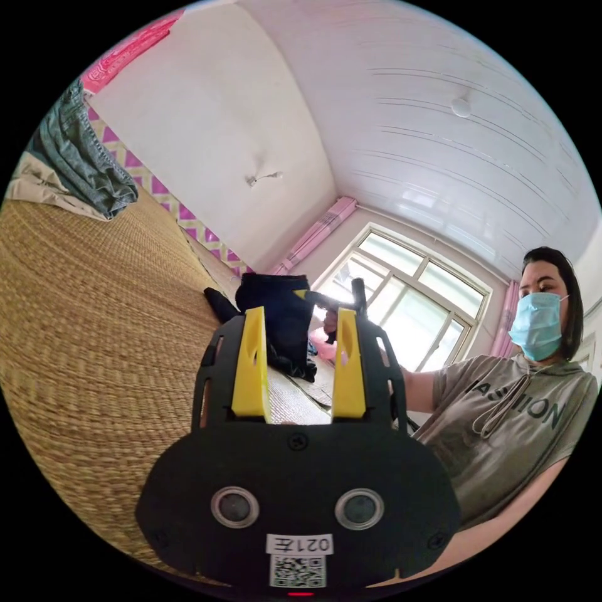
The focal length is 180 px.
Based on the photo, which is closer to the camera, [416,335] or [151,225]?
[151,225]

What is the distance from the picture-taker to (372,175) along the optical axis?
2101 mm

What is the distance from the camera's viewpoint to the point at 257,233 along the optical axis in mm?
2345

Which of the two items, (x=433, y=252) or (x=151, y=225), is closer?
(x=151, y=225)

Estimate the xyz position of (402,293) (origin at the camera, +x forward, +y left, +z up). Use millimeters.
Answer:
(2249, -1402, 167)

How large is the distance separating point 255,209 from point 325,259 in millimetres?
1265

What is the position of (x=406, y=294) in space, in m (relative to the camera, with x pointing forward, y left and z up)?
(2.228, -1.463, 0.149)

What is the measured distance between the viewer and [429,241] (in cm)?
218.6

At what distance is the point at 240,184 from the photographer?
1.762 m

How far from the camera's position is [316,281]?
101.26 inches

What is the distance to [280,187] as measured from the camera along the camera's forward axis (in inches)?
83.95

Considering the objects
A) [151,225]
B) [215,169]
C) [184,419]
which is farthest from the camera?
[215,169]

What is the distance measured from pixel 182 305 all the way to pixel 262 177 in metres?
2.271

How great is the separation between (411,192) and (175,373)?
2.919 metres

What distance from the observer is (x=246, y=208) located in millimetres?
2018

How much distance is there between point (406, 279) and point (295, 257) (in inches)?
66.28

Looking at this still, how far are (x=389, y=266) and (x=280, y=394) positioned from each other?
8.540 feet

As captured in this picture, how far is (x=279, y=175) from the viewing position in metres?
1.827

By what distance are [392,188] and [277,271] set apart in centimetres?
215.9

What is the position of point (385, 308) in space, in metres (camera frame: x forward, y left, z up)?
(2.258, -1.142, -0.043)

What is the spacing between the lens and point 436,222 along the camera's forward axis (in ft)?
6.502

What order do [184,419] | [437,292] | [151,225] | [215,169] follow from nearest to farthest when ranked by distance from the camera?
[184,419] → [151,225] → [215,169] → [437,292]

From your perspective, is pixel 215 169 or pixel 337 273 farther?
pixel 337 273
